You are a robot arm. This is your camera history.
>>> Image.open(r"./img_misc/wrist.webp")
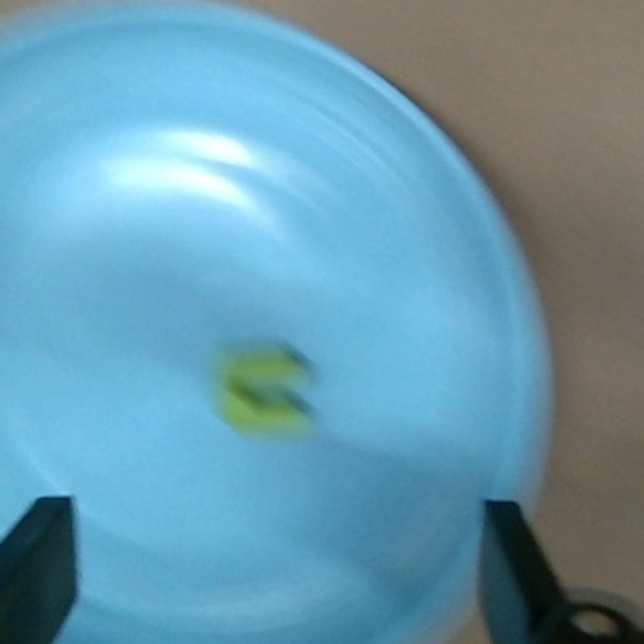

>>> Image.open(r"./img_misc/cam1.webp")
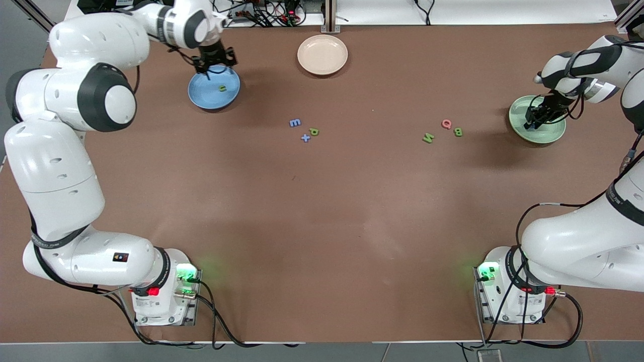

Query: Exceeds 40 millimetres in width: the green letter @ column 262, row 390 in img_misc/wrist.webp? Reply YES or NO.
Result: NO
